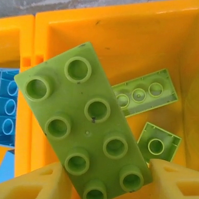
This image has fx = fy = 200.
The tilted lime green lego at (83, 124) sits three centimetres from the gripper's fingertips.
